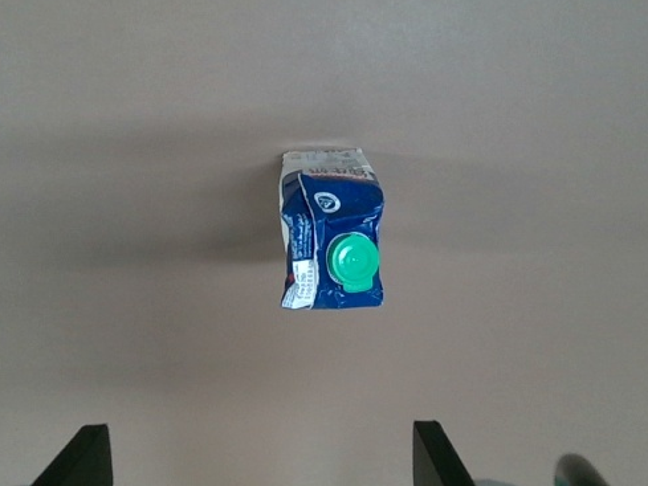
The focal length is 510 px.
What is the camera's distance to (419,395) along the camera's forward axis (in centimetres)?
58.1

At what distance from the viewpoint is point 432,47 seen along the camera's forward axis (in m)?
0.466

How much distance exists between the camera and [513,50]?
1.544 feet

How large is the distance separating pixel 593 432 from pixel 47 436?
63.5cm

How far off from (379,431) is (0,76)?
0.537 m

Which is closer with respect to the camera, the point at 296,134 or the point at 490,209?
the point at 296,134

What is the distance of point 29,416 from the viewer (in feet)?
1.865

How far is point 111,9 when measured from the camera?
443mm

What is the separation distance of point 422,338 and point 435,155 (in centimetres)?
19.6

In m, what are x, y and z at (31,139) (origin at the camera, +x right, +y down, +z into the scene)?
(-0.280, -0.099, 0.474)

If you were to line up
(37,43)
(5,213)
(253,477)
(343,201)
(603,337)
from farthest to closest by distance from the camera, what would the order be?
(253,477), (603,337), (5,213), (37,43), (343,201)

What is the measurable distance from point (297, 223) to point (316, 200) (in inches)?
0.93

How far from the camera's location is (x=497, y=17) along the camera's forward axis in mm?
461

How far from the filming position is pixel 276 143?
1.596 feet

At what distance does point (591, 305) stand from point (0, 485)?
2.347 ft

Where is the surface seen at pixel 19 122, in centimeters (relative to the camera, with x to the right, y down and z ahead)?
(-28.9, -11.5, 46.9)

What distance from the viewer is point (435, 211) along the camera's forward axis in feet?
1.688

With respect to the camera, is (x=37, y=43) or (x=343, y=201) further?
(x=37, y=43)

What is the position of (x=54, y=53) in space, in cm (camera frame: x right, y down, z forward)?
(-24.5, -17.3, 45.1)

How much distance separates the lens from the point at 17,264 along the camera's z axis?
1.677 feet

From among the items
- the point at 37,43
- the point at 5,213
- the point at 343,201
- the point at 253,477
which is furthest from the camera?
the point at 253,477

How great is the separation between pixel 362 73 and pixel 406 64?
0.132 ft

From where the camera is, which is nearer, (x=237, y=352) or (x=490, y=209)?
(x=490, y=209)
